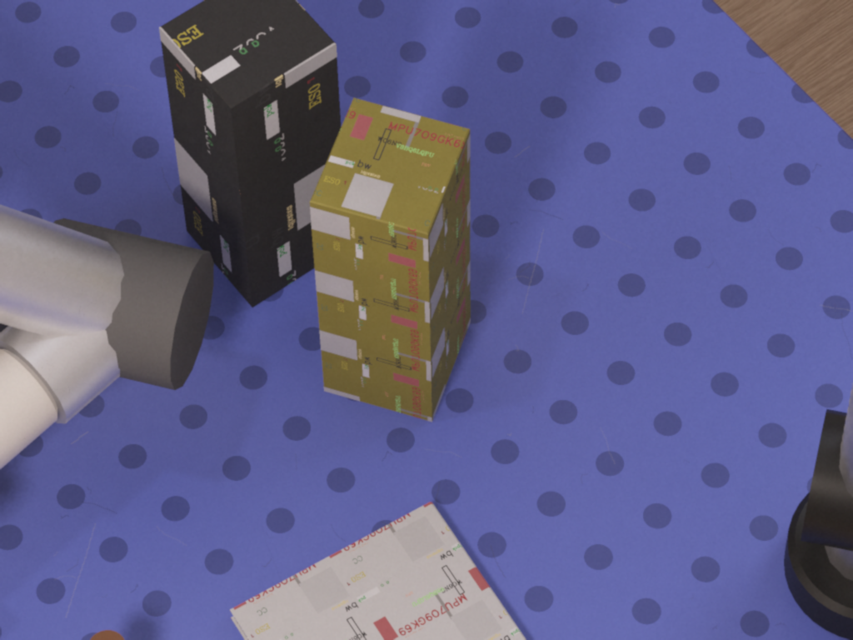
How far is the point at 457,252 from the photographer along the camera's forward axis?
6.422 feet

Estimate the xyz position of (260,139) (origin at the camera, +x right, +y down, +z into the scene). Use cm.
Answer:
(-9.5, -10.3, 193.6)

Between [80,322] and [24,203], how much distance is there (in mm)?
257

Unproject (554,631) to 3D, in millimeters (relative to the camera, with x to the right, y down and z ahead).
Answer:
(74, 181, 1959)

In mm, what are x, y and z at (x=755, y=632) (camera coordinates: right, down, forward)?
(191, 181, 1957)

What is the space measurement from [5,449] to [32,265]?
0.109m

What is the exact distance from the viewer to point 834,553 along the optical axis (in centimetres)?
192.9

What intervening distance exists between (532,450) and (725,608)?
6.02 inches

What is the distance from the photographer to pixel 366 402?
2.039 m

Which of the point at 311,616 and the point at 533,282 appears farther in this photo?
the point at 533,282

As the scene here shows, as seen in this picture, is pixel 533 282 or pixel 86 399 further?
pixel 533 282

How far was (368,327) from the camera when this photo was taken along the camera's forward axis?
1.961 m

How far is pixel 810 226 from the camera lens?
2101 millimetres

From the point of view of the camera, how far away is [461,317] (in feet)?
6.661

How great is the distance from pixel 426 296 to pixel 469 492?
0.506 ft

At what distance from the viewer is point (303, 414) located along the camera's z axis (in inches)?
80.16

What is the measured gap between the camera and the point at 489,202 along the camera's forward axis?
6.933 ft

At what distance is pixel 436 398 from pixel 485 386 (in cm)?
3.8

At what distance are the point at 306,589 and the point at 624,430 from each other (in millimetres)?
219

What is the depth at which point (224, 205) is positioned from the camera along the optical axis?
200.5 cm
